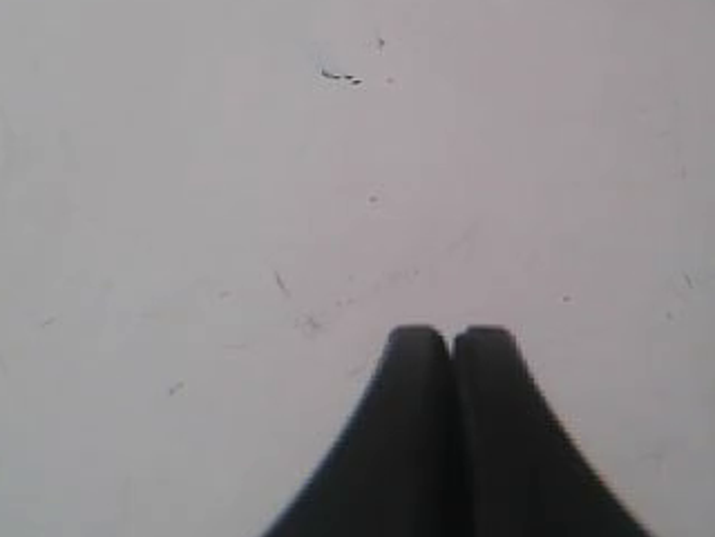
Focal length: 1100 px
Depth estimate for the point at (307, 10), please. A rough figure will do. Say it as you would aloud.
three hundred forty millimetres
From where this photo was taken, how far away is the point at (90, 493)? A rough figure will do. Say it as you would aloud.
two hundred fifty-nine millimetres
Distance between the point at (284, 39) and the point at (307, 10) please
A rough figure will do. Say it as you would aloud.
thirteen millimetres
